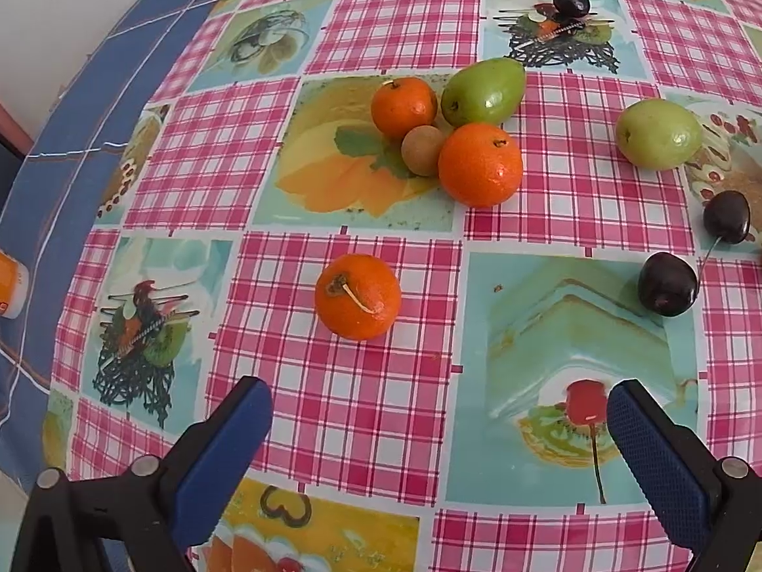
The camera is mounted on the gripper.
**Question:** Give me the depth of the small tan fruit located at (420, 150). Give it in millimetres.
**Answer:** Looking through the camera, the small tan fruit located at (420, 150) is about 198 mm away.

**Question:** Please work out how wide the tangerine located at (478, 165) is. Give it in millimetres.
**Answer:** In reality, the tangerine located at (478, 165) is 39 mm wide.

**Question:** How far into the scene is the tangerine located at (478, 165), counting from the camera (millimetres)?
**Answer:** Along the camera's viewing axis, the tangerine located at (478, 165) is 176 mm out.

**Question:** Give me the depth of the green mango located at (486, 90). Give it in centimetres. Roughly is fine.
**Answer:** From the viewpoint of this photo, the green mango located at (486, 90) is 20 cm away.

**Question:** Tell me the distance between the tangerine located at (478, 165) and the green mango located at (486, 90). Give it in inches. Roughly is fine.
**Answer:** A string stretched from the tangerine located at (478, 165) to the green mango located at (486, 90) would measure 2 in.

